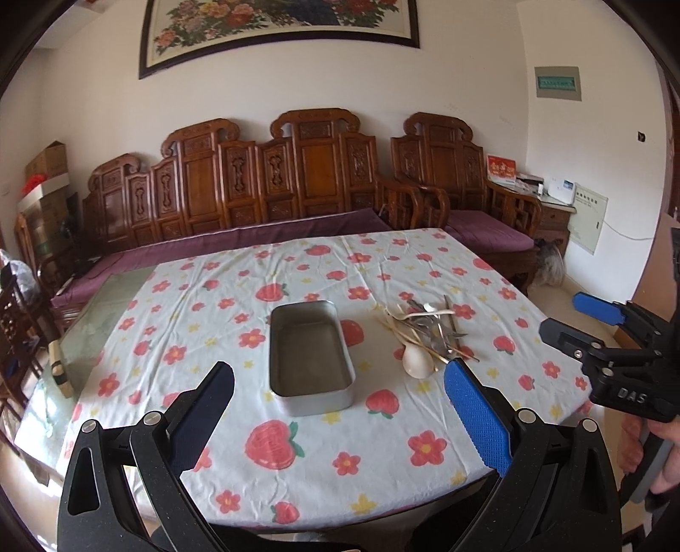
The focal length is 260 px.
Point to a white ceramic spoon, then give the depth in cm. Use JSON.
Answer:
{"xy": [416, 361], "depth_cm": 39.9}

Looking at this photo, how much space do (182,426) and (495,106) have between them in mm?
2237

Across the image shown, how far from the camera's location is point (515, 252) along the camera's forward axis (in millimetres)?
1109

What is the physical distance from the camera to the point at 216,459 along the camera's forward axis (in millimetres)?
276

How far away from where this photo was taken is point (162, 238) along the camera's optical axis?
52.71 inches

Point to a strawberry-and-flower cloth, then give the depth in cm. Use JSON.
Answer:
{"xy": [298, 446], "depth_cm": 30.6}

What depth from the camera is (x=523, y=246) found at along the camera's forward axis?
3.592 feet

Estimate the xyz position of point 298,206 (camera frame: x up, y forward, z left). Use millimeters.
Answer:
(471, 1431, 231)

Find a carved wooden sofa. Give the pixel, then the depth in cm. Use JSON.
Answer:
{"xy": [264, 178], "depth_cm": 134.7}

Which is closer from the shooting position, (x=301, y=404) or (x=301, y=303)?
(x=301, y=404)

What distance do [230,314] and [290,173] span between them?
108.1 cm

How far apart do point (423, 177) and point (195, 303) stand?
4.771 ft

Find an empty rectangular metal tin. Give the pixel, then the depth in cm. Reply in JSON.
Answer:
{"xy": [323, 403], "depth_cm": 33.4}

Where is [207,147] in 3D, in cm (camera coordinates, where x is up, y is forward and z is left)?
(82.1, 121.8, 76.6)

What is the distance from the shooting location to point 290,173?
1.36 meters

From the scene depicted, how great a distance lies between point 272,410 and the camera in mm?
355

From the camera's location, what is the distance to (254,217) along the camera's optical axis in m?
1.41

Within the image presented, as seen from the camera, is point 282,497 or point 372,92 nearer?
point 282,497

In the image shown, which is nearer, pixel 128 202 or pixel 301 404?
pixel 301 404

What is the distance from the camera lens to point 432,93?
1.27 meters

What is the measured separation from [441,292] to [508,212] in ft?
3.92
